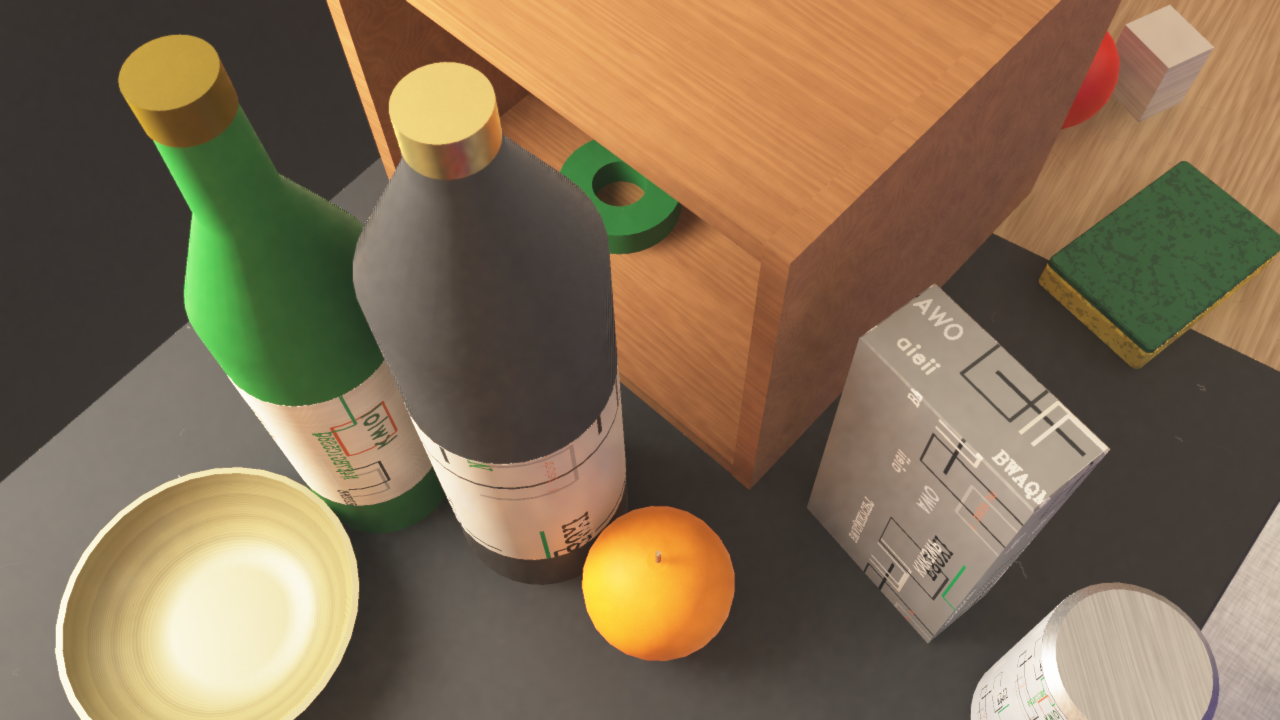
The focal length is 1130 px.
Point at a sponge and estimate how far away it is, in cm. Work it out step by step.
Location: (1160, 263)
Edge pixels: (1118, 207), (1205, 315)
Size in pixels = √((1205 - 1118)² + (315 - 207)²) = 139 px
Real size ≈ 7.8 cm
Distance from the camera = focal length · real size / size in pixels = 1130 · 7.8 / 139 = 63.4 cm
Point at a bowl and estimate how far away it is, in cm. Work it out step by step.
Location: (209, 603)
Edge pixels: (64, 593), (358, 593)
Size in pixels = 358 - 64 = 294 px
Real size ≈ 13.9 cm
Distance from the camera = focal length · real size / size in pixels = 1130 · 13.9 / 294 = 53.4 cm
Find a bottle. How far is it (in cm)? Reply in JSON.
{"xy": [280, 295], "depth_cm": 40.7}
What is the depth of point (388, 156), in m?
0.647
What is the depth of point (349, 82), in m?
0.960
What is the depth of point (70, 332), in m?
0.872
